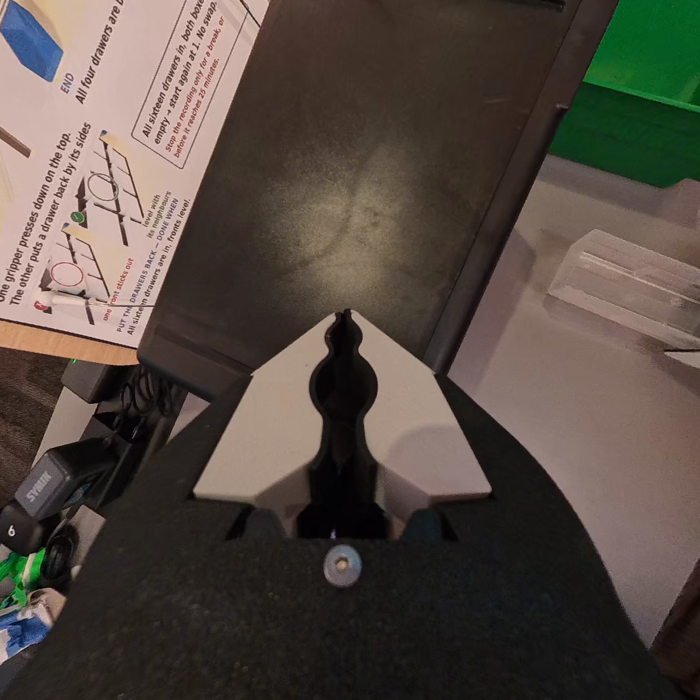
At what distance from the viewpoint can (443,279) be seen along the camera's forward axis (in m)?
0.146

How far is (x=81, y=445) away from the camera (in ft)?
1.205

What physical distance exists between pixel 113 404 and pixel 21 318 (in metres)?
0.264

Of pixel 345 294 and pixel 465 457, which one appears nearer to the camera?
pixel 465 457

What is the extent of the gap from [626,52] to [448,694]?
530 millimetres

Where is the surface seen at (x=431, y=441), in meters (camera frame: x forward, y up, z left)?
(0.076, -0.022, -0.020)

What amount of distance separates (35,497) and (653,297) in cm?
67.2

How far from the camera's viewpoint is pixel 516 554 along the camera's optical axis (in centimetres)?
5.4

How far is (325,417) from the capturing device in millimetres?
85

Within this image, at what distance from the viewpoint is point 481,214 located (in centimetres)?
14.3

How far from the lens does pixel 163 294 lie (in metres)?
0.175

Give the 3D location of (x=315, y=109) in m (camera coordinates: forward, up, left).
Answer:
(0.159, 0.123, 0.018)

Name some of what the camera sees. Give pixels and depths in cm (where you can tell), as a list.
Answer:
- printed instruction sheet (90, 148): 19.7 cm
- cabinet (358, 152): 15.4 cm
- clear drawer (634, 276)

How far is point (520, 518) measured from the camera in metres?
0.060

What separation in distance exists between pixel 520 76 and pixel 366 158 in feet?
0.250

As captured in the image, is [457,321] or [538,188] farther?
[538,188]

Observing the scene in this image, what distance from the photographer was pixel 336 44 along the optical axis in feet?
0.514

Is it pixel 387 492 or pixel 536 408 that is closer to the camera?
pixel 387 492
